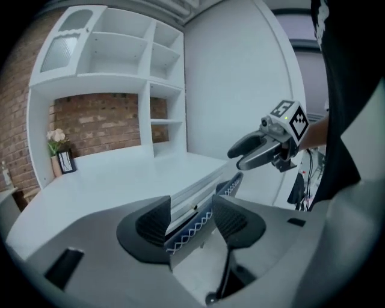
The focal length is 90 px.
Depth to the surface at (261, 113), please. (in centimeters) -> 55.5
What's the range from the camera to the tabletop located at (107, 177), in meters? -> 0.321
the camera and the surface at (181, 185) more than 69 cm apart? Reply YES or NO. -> NO
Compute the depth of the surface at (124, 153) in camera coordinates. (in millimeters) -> 595
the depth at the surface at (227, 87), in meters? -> 0.685
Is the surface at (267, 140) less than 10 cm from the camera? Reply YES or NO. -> NO
